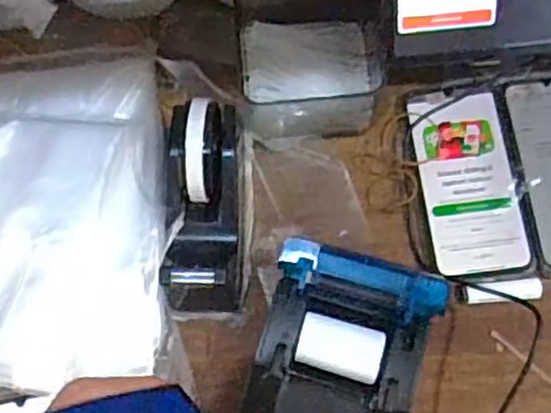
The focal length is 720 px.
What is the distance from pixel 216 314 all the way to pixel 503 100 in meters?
0.300

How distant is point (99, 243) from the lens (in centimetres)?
55.1

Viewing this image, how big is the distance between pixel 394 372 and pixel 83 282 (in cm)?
24.0

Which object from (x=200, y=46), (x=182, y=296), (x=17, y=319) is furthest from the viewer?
(x=200, y=46)

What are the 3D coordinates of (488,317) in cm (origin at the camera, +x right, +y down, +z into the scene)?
(16.6, 8.7, 56.5)

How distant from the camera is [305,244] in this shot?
0.467m

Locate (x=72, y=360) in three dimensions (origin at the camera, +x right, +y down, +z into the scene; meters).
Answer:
(-0.152, 0.115, 0.529)

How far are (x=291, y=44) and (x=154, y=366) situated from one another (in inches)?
11.81

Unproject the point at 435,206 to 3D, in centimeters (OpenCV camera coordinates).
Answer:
(13.0, 0.0, 59.0)

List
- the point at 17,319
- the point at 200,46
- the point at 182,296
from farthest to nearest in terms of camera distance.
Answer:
1. the point at 200,46
2. the point at 182,296
3. the point at 17,319

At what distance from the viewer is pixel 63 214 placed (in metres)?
0.551

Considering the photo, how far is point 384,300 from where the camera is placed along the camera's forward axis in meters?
0.464

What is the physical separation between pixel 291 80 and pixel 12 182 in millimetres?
249

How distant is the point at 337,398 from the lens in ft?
1.593

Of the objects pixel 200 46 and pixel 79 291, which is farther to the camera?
pixel 200 46

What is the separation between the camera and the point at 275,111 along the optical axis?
23.47 inches

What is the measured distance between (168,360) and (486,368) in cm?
24.4

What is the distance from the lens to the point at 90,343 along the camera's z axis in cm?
53.6

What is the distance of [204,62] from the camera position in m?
0.646

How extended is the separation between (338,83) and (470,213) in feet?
0.505

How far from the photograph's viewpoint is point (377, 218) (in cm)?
59.8

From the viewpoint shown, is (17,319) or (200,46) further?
(200,46)
